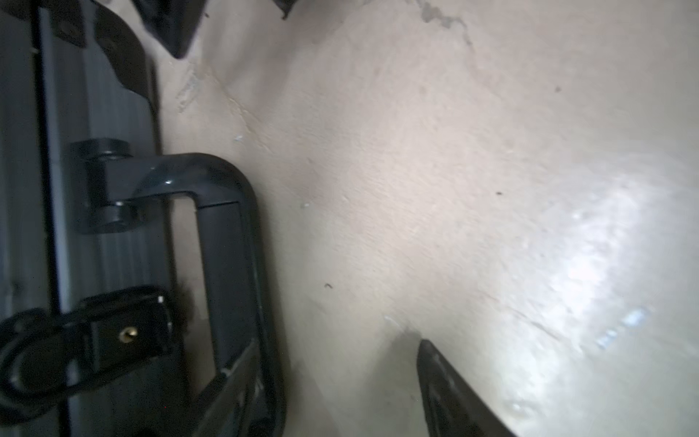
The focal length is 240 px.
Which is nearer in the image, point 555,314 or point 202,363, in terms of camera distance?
point 555,314

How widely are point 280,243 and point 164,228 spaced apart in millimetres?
71

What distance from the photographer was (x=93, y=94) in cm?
12.3

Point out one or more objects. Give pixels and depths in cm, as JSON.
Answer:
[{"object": "latch", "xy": [125, 332], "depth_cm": 10.6}]

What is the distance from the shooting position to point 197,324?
0.456 ft

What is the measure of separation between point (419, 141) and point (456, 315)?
2.54 inches

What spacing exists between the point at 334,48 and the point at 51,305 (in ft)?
0.512

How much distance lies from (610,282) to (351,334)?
0.091 m

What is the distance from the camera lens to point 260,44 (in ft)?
0.413

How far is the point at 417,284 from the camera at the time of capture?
98 mm

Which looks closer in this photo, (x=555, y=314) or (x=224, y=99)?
(x=555, y=314)

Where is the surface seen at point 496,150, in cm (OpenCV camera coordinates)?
(5.7, -2.1, 8.9)

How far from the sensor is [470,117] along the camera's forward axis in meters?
0.092

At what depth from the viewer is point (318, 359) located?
0.113 metres

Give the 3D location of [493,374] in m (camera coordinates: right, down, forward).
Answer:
(0.056, 0.055, 0.088)

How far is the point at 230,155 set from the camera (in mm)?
133

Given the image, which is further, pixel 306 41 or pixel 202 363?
pixel 202 363

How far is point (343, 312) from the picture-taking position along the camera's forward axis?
0.358 ft
